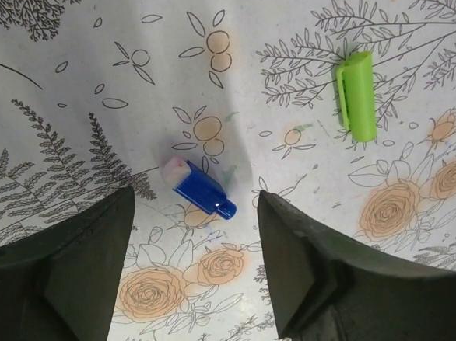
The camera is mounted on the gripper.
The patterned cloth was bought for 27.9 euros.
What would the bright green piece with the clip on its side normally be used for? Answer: It looks like a pen or marker cap, which covers the tip so it doesn't dry out.
Could you tell me how long the green cap located at (356, 96) is in the real world? I need it in cm. Round it. Format: JSON Answer: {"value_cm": 4}
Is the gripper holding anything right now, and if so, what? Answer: Nothing, its fingers are open.
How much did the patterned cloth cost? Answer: The patterned cloth cost 27.9 euros.
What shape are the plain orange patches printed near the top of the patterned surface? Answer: They are roughly round, like small circles.
